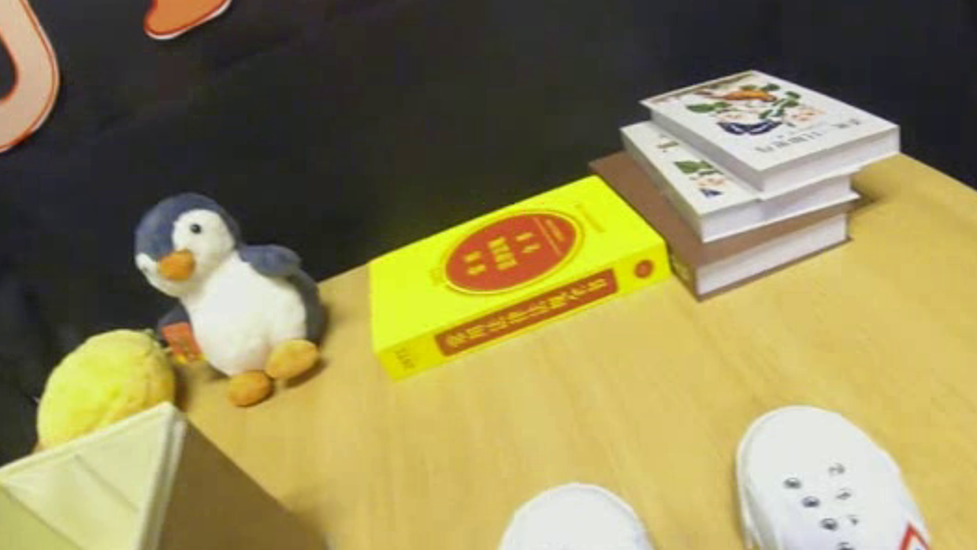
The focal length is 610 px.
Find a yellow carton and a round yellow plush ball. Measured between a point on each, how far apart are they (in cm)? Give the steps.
Yellow carton: at (550, 255), depth ≈ 55.1 cm
Round yellow plush ball: at (112, 379), depth ≈ 53.6 cm
Gap in the image plane ≈ 45.5 cm
Depth gap = 55.1 - 53.6 = 1.5 cm
Straight-line distance = √(gap in the image plane² + depth gap²) = √(45.5² + 1.5²) = 45.5 cm
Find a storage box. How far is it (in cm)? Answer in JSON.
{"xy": [169, 524], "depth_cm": 24.5}
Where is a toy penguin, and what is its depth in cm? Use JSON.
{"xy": [253, 301], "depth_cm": 56.2}
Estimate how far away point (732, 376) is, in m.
0.404
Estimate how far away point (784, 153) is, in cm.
44.8
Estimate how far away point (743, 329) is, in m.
0.439
